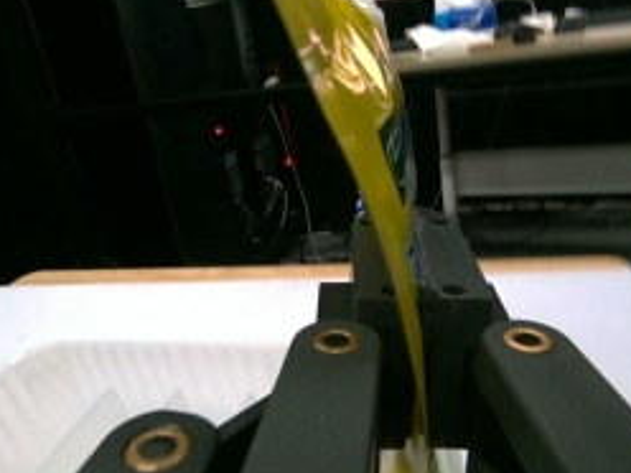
Range to the tray at x=128, y=395? Estimated at 40 cm.
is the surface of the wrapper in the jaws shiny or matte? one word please shiny
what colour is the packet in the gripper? it's mostly yellow.
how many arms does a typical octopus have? eight arms
Quick one: depth of point x=510, y=141? 188 cm or so.
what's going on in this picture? a black robot gripper is holding a shiny packet above a white table, with a dark, cluttered area behind it.
